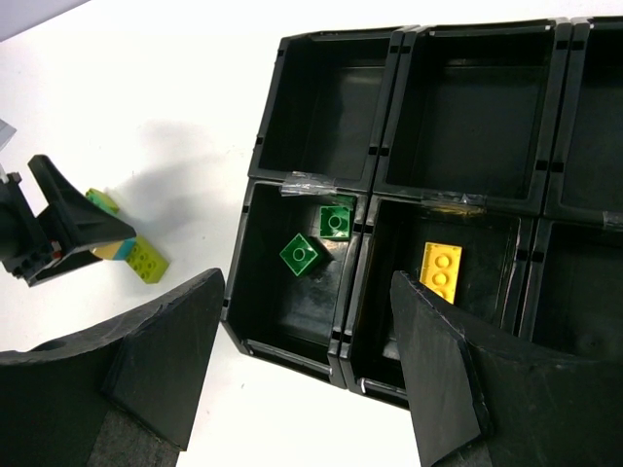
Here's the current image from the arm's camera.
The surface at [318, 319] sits 39.7 cm from the camera.
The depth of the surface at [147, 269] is 48.6 cm.
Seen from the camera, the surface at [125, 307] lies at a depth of 51.0 cm.
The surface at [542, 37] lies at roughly 31.2 cm from the camera.
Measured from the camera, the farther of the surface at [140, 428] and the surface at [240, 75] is the surface at [240, 75].
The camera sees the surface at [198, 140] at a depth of 49.7 cm.
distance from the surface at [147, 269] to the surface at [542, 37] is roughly 48.7 cm
